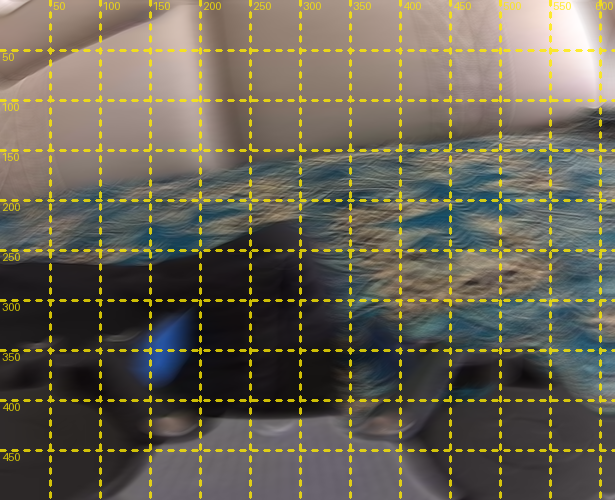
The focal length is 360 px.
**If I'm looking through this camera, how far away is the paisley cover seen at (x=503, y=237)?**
20.7 cm

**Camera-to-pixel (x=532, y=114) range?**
41.8 cm

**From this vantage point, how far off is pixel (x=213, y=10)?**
42.3 cm

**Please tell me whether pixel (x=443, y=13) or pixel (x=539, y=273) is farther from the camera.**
Pixel (x=443, y=13)

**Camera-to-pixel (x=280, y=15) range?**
40.2 cm

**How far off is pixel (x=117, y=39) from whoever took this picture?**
41.4 cm

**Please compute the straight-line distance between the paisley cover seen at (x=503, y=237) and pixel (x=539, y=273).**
3.7 cm

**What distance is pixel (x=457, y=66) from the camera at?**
39.7 cm

